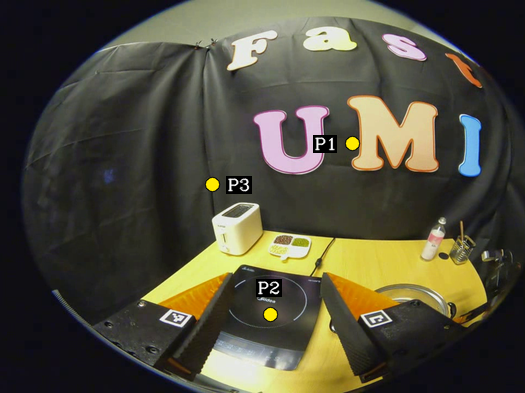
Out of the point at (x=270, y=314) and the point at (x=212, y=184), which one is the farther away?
The point at (x=212, y=184)
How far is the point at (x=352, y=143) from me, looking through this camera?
52.2 cm
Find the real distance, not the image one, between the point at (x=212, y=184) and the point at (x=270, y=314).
70.3 cm
